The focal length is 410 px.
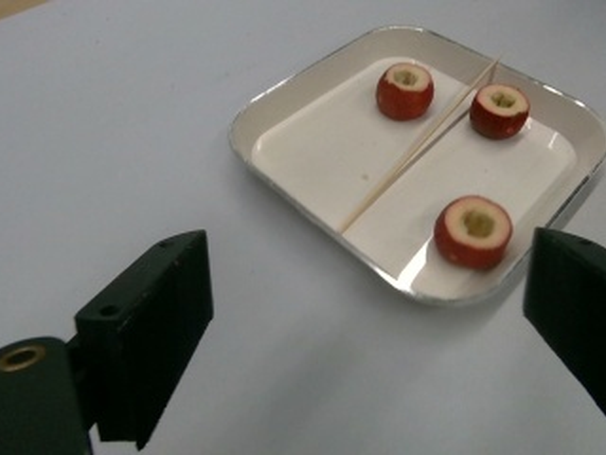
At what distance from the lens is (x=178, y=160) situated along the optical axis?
0.728 ft

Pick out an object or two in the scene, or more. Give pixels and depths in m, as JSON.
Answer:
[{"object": "thin wooden skewer", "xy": [417, 146], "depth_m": 0.214}]

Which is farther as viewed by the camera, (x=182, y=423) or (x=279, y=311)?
(x=279, y=311)

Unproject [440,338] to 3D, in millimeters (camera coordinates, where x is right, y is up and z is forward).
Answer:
(54, -43, 158)

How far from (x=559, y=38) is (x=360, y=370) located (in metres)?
0.27

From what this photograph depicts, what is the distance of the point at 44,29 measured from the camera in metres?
0.30

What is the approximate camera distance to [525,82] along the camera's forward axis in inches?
8.63

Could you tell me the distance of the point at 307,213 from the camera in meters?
0.17

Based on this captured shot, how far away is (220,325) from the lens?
167mm

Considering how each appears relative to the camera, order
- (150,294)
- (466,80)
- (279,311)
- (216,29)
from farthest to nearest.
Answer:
1. (216,29)
2. (466,80)
3. (279,311)
4. (150,294)

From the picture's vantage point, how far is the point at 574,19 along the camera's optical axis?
0.935 feet

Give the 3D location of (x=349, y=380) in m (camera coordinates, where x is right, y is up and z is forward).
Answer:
(0.017, -0.057, 0.151)

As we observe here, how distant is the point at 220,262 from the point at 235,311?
0.03 m

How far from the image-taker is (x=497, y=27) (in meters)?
0.28

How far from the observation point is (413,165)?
207 mm

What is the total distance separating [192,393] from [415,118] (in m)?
0.18

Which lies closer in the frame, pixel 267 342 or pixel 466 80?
pixel 267 342

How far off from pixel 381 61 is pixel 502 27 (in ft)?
0.34
